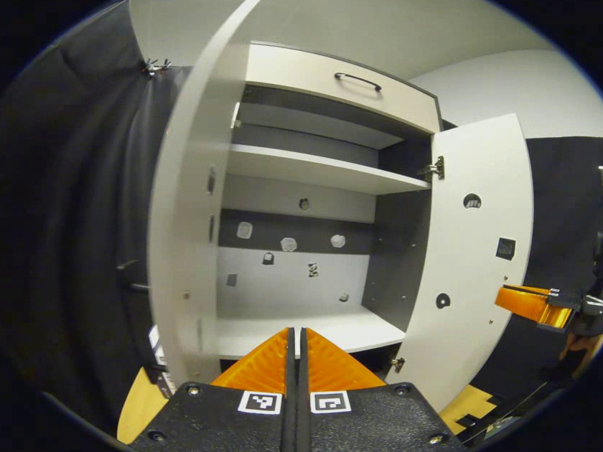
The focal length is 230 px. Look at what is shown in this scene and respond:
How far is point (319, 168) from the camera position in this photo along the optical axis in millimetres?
422

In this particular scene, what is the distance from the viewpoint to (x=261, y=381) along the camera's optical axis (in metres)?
0.075

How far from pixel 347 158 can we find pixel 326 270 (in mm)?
393

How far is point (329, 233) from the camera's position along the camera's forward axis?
672 millimetres

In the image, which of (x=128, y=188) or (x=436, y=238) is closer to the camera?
(x=436, y=238)

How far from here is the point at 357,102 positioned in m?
0.384

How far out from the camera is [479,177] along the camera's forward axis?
1.072ft

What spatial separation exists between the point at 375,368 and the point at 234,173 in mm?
768

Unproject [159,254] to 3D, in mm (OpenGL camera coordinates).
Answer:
(-95, -21, -131)

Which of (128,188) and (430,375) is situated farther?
(128,188)

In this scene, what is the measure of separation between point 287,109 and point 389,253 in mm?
504

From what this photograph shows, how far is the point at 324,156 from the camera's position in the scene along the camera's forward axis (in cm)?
64.7

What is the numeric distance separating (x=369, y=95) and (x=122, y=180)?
32.77 inches

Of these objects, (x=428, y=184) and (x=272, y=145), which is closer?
(x=428, y=184)

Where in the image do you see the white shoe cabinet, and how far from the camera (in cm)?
[335,82], 37.0 cm

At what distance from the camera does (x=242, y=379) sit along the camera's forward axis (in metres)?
0.075

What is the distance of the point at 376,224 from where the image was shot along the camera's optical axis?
679mm

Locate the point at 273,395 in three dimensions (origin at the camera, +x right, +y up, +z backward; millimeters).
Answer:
(-10, -70, -61)
